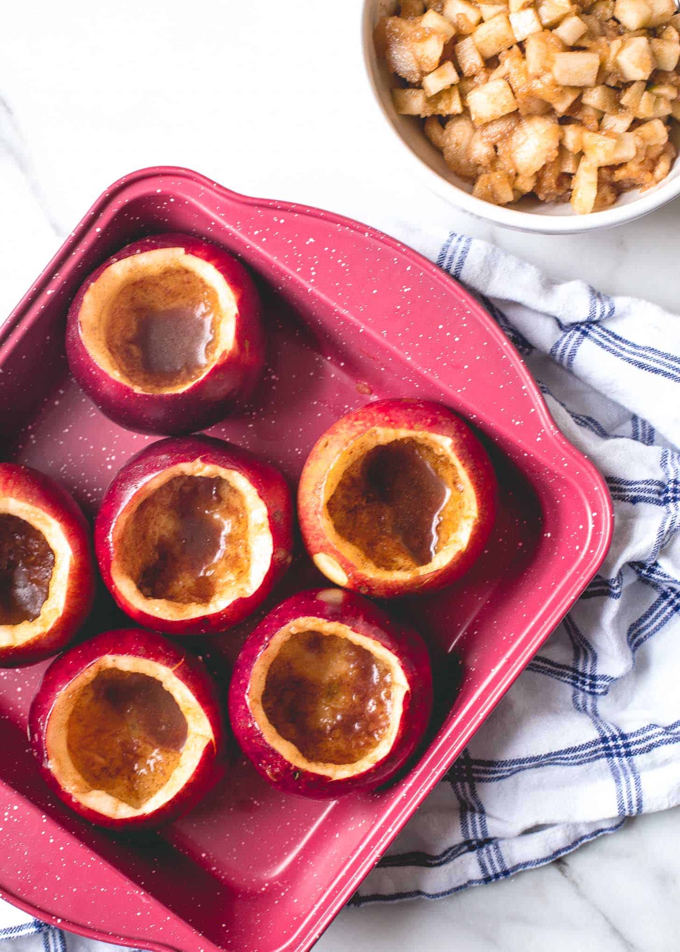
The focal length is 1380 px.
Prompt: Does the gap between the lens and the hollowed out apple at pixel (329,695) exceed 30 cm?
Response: Yes.

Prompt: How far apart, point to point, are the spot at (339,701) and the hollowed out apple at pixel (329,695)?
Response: 0.5 cm.

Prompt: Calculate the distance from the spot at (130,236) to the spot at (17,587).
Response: 14.7 cm.

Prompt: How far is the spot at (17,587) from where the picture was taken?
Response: 54.6 cm.

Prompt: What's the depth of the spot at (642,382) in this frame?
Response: 55.8 cm.

